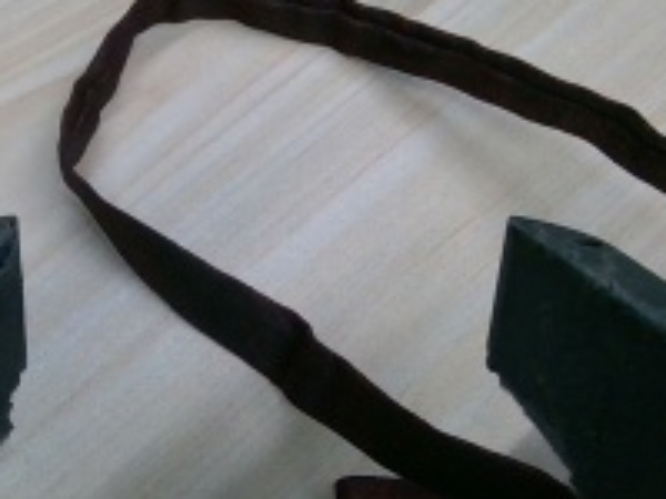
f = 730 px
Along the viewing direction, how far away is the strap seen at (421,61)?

Around 0.190 metres.

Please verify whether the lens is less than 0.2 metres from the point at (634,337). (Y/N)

Y

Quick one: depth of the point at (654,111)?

I'd say 0.199 metres.

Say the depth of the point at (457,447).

0.138 metres from the camera.

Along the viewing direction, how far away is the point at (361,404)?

About 0.142 metres from the camera.

